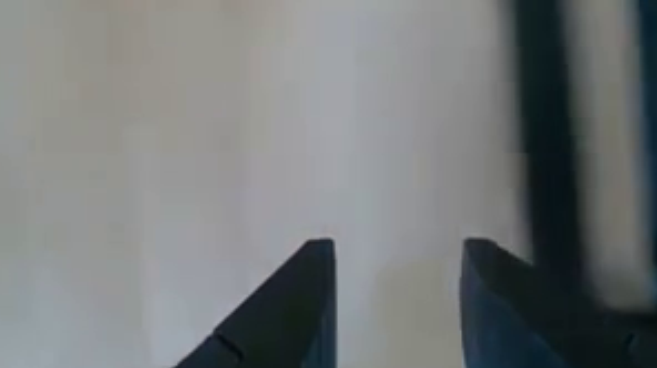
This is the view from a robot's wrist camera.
Looking through the camera, the spot at [249, 142] is about 0.266 m away.
The spot at [354, 276] has a depth from the camera of 0.261 m.
Relative to the camera, the spot at [305, 202] sits at a depth of 0.263 m.
